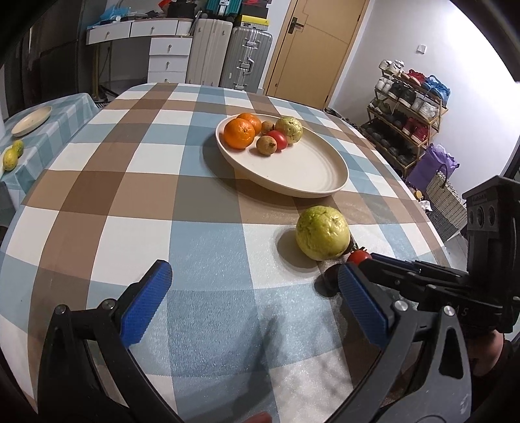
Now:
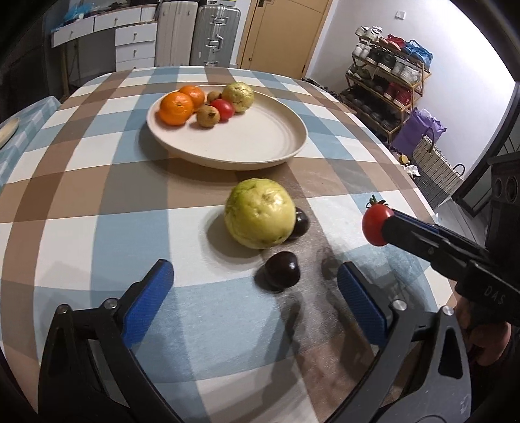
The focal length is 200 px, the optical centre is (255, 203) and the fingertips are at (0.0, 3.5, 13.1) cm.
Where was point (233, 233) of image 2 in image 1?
[304, 247]
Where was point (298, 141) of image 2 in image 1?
[340, 177]
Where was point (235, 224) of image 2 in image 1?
[309, 240]
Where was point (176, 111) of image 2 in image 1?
[242, 136]
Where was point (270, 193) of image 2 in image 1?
[337, 218]
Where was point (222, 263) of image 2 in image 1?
[290, 271]
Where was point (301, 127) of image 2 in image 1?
[342, 165]
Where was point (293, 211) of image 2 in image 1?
[349, 233]
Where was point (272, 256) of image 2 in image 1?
[330, 266]
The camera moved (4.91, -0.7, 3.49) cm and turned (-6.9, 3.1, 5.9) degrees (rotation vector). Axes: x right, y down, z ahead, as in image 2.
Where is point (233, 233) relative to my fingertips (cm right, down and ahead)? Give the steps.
Same point in image 1: (304, 247)
Lens distortion: small
Corrected for the turn = (304, 247) rotated by (6.9, -3.1, -5.9) degrees = (295, 217)
Parallax in x = 295 - 233 = 62 px
Pixels from centre = 295 - 255 = 40 px
Depth = (focal length × move right - pixels from centre × move ahead) / parallax = (200 × 4.91 - 40 × 3.49) / 62 = (982 - 139.6) / 62 = 842.4 / 62 = 13.6 cm
Right of the camera = (x - centre x) × depth / focal length = (233 - 255) × 13.6 / 200 = -1.5 cm
Down from the camera = (y - centre y) × depth / focal length = (233 - 203) × 13.6 / 200 = 2.0 cm
From the fingertips = (right, down, depth) - fingertips = (-1.5, 2.0, 13.6) - (0.0, 3.5, 13.1) = (-1.5, -1.5, 0.5) cm
Would the fingertips close on that exact spot? maybe
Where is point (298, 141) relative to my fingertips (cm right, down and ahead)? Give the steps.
Same point in image 1: (340, 177)
Lens distortion: too large to triangulate
Estimated depth ≈ 23.5 cm
Right of the camera ≈ 5.3 cm
Down from the camera ≈ -7.7 cm
From the fingertips = (right, down, depth) - fingertips = (5.3, -7.7, 23.5) - (0.0, 3.5, 13.1) = (5.3, -11.2, 10.4) cm
Would the fingertips close on that exact spot? no
